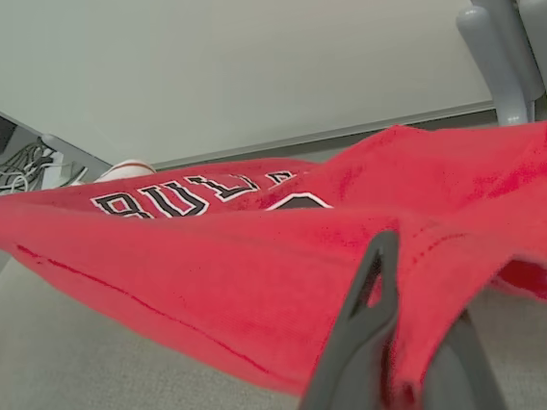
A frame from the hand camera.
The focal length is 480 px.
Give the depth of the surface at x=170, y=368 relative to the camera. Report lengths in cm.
approximately 33.4 cm

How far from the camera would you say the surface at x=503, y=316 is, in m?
approximately 0.198 m

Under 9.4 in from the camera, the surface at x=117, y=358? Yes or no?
no

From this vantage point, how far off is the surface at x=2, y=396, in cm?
approximately 47.8 cm

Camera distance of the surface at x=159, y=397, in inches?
approximately 12.9 in

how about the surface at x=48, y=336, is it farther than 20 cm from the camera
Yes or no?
yes

